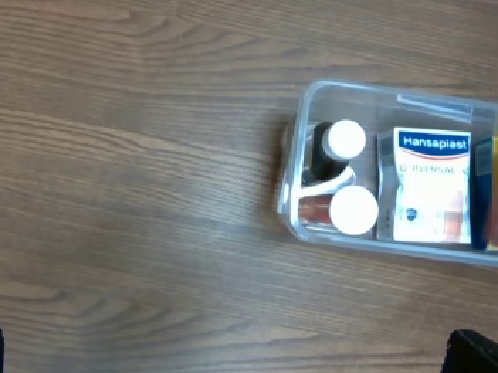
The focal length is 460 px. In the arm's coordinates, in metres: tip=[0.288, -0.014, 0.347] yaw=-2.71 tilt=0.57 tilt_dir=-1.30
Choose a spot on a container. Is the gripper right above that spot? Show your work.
Container: at (382, 108)
Spot straight below the gripper: (181, 254)
Error right in the image ≈ 0.177 m
Error up in the image ≈ 0.135 m
Image right, in the arm's axes = (cos(yaw), sin(yaw)) = (cos(-2.71), sin(-2.71)) = (-0.908, -0.418)
Image up, in the arm's axes = (-sin(yaw), cos(yaw)) = (0.418, -0.908)
Move = error right · image right + error up · image up = 0.177 · (-0.908, -0.418) + 0.135 · (0.418, -0.908) = (-0.104, -0.197) m
Goal = tip + move = (0.288, -0.014) + (-0.104, -0.197) = (0.184, -0.211) m
Distance to move = √((-0.104)² + (-0.197)²) = 0.223 m
Lined up (within 0.02 m)? 0.223 ≥ 0.02, so no
